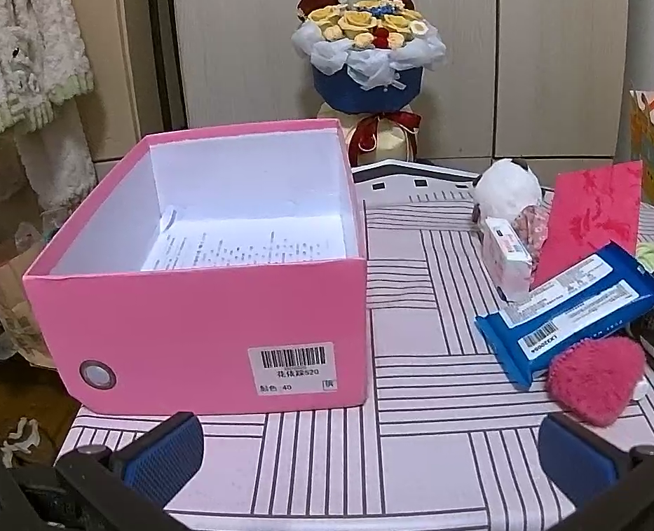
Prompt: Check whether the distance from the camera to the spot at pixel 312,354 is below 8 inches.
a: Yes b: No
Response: b

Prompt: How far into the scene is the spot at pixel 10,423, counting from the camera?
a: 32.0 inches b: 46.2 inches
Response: b

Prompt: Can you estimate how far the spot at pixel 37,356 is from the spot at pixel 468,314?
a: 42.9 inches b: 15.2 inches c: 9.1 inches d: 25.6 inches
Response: a

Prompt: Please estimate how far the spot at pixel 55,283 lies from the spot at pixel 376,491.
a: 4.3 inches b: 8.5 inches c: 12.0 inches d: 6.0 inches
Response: b

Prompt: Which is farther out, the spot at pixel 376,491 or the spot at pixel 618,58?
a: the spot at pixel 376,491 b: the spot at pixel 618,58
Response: b

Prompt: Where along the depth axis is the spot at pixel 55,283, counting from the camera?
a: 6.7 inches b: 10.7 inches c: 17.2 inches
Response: b

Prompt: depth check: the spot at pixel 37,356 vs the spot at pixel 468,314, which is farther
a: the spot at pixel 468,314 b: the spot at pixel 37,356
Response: b

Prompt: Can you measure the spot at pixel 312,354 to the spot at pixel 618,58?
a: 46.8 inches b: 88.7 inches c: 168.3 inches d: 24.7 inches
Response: a

